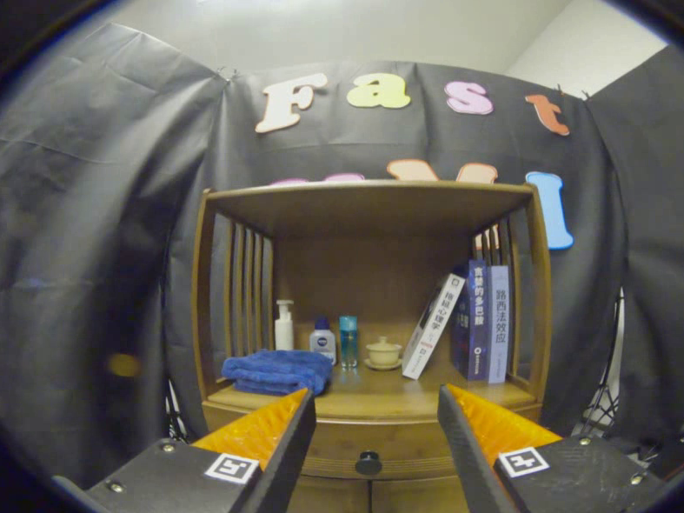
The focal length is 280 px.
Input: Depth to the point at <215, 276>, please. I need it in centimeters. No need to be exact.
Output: Approx. 83 cm
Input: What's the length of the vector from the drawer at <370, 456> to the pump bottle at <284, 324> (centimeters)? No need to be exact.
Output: Approx. 41 cm
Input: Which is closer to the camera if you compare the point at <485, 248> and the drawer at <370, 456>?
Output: The drawer at <370, 456>
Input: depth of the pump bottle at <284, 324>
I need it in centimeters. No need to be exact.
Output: Approx. 64 cm
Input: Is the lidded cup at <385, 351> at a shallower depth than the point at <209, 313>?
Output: No
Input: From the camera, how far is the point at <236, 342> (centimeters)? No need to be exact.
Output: Approx. 53 cm
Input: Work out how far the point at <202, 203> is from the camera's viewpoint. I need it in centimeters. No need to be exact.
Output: Approx. 45 cm
